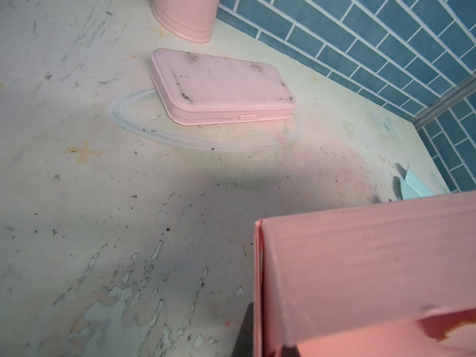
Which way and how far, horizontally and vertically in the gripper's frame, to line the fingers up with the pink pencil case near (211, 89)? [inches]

2.4 in to the left / 3.4 in up

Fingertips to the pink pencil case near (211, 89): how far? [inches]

9.5 in

